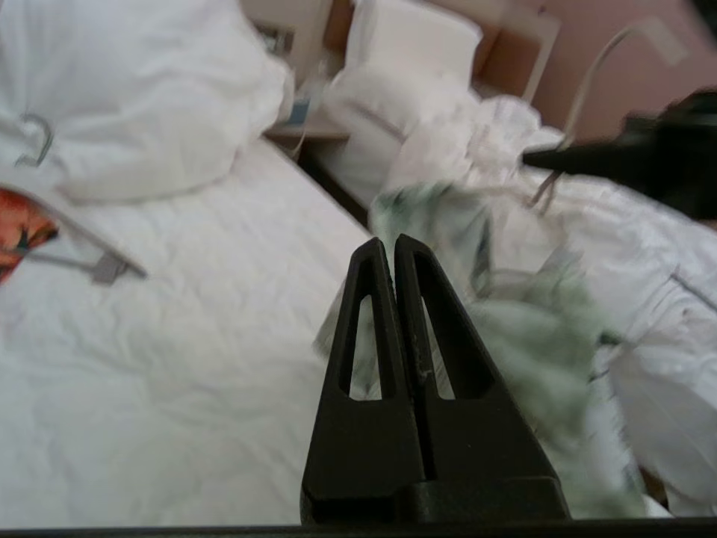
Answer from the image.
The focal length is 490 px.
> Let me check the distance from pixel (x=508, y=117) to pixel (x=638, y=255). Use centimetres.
around 85.7 centimetres
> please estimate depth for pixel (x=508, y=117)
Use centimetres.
around 181.6 centimetres
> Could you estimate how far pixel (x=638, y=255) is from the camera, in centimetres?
around 115.2 centimetres
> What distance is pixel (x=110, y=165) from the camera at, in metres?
around 0.801 metres
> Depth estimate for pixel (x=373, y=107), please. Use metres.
around 1.737 metres
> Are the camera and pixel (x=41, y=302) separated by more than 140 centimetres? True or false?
false
